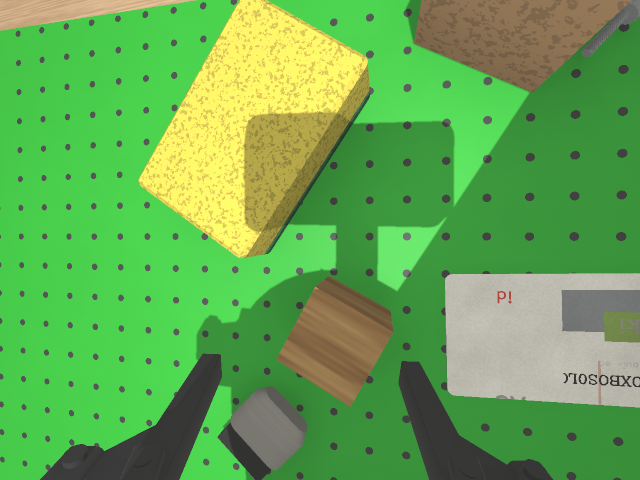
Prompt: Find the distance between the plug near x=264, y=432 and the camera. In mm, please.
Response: 145

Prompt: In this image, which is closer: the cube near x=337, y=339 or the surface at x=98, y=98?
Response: cube near x=337, y=339

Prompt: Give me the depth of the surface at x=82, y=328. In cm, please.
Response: 17.6

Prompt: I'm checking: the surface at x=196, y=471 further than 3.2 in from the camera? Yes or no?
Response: yes

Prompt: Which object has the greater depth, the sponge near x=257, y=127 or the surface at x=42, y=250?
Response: surface at x=42, y=250

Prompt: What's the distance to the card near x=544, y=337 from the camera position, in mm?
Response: 132

